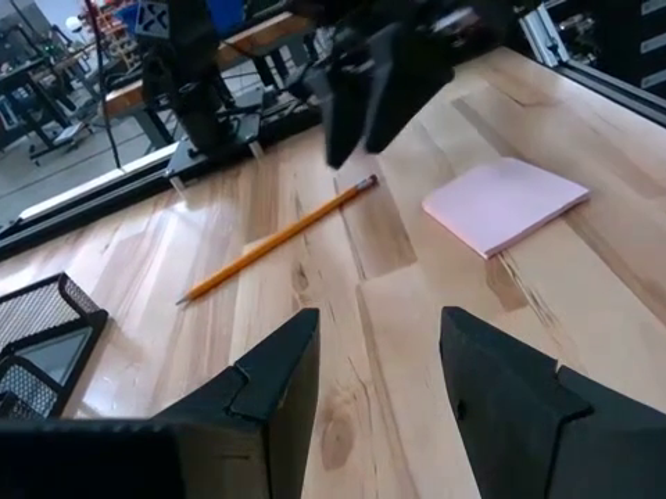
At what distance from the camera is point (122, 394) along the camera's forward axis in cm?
30.7

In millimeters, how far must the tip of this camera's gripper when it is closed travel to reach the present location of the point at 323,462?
131

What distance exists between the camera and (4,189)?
446.2cm

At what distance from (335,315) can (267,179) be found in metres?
0.245

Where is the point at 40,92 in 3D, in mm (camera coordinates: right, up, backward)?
(-3061, 1652, -4784)

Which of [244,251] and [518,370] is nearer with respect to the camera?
[518,370]

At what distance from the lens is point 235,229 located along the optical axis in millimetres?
428

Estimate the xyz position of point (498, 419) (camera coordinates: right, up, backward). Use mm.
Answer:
(28, -29, -75)

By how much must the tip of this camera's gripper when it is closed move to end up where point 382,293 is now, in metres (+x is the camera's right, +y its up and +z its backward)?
(0.018, -0.008, -0.174)

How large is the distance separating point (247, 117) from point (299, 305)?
36.4 centimetres

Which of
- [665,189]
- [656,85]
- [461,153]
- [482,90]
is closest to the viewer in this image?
[665,189]

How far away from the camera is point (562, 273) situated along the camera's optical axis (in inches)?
9.38

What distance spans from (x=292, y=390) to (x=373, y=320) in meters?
0.202

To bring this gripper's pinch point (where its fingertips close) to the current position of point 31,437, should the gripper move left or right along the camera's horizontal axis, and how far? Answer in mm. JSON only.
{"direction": "left", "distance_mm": 37}

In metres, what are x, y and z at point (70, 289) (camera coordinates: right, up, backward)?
(-0.212, -0.032, -0.366)

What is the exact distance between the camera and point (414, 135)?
43.3cm

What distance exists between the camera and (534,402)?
64 millimetres

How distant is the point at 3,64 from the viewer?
4623mm

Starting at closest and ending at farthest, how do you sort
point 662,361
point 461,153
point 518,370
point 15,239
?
point 518,370 → point 662,361 → point 461,153 → point 15,239

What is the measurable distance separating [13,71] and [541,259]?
18.986 feet

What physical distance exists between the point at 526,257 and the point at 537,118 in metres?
0.168

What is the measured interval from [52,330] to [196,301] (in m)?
0.140

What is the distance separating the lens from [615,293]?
217 millimetres

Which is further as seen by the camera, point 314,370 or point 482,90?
point 482,90

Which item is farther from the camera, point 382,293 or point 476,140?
point 476,140

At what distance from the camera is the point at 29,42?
15.109 ft

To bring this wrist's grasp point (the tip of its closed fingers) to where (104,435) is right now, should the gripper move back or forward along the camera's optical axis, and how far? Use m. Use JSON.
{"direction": "back", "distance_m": 0.074}
